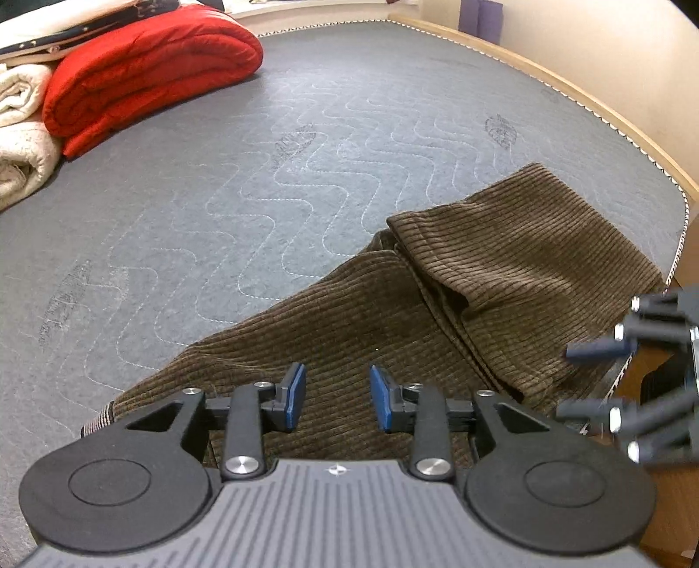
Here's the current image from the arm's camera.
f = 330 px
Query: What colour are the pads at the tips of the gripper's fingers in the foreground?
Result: Blue
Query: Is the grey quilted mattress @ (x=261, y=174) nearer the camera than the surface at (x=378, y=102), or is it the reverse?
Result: the grey quilted mattress @ (x=261, y=174)
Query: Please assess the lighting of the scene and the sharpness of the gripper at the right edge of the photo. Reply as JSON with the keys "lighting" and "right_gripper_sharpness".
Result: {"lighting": "bright", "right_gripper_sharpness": "blurred"}
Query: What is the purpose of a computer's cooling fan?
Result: A cooling fan moves air through the computer to carry heat away from its components.
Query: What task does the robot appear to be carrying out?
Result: Handling or spreading bedding
